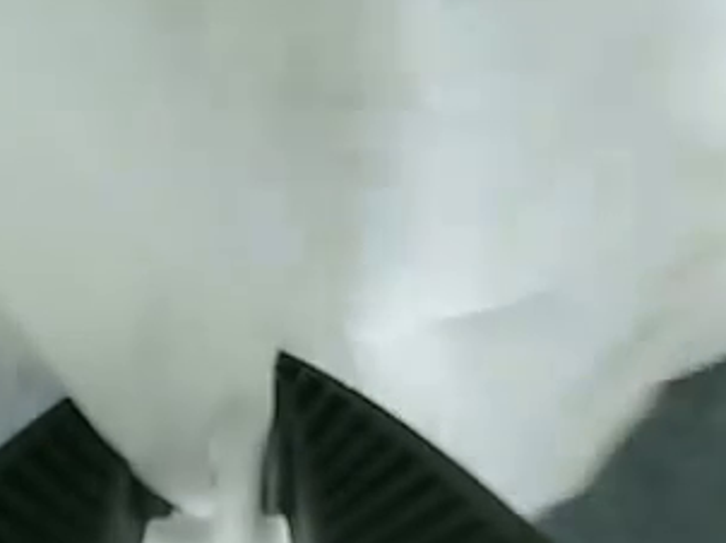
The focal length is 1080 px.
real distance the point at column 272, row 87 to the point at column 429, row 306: 1.8 inches
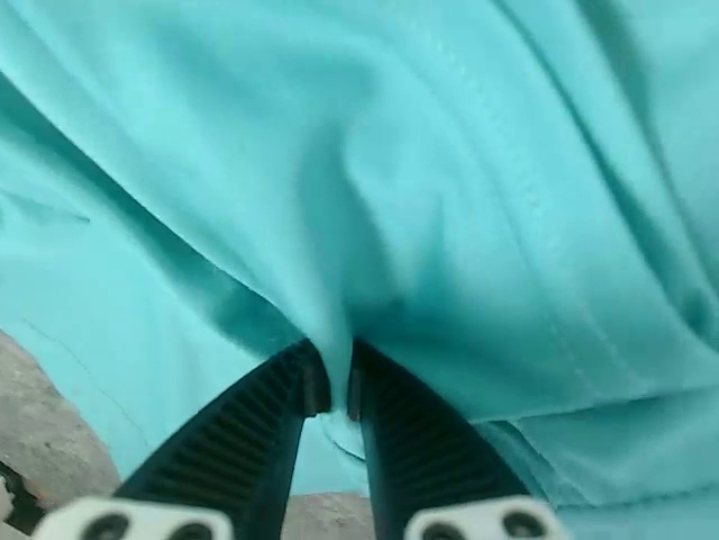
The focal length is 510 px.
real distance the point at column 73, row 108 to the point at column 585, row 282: 4.6 inches
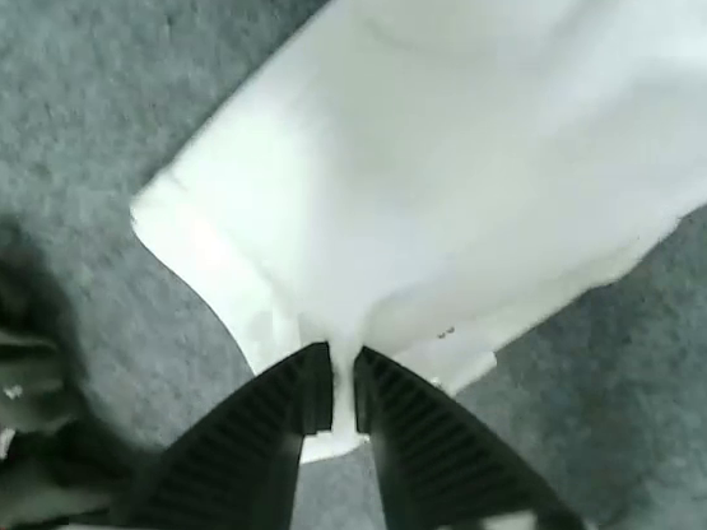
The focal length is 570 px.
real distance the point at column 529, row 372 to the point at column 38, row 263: 7.5 inches
